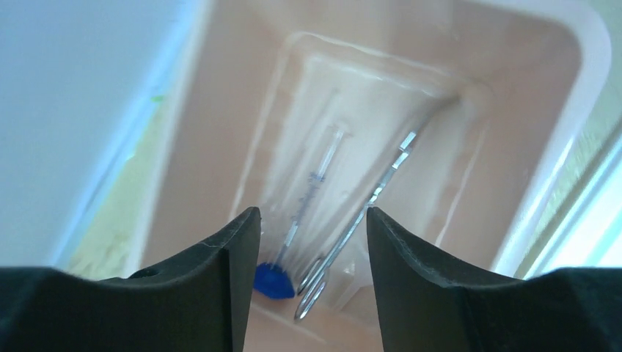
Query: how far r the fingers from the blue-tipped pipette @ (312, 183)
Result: approx. 17.4 cm
